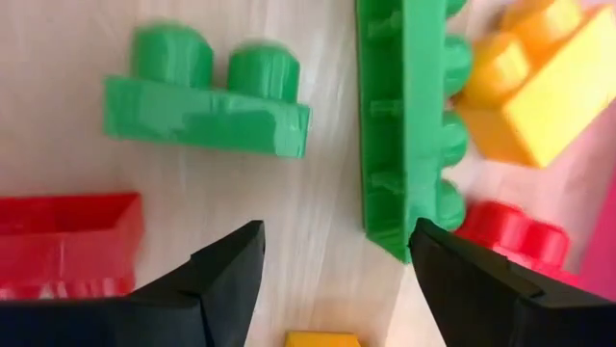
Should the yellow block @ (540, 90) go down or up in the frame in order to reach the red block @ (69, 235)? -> down
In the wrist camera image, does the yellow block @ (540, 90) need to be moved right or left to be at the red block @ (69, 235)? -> left
